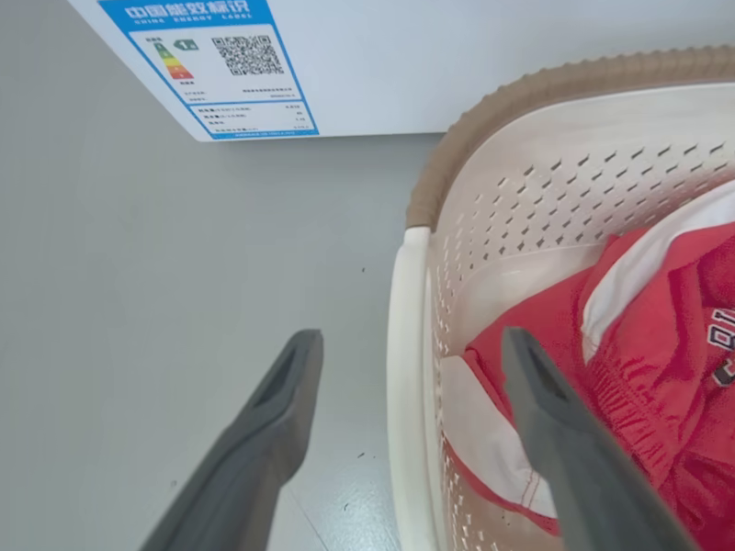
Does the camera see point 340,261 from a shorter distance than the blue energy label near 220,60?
No
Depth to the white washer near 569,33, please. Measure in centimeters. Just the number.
19.8
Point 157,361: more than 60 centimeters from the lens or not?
No
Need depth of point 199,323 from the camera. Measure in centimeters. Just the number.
30.9
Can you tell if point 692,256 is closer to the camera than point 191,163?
Yes
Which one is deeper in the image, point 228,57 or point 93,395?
point 93,395
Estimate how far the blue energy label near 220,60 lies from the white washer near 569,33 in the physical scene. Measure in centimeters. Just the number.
17.1
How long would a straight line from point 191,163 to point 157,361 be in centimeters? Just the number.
14.1
